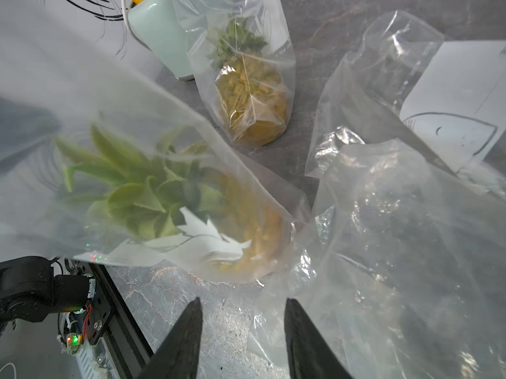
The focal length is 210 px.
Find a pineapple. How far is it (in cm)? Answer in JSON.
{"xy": [252, 90], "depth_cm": 25.7}
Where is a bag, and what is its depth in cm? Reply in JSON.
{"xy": [241, 57], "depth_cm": 26.4}
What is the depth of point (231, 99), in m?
0.272
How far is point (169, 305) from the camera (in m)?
0.334
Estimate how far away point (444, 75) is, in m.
0.190
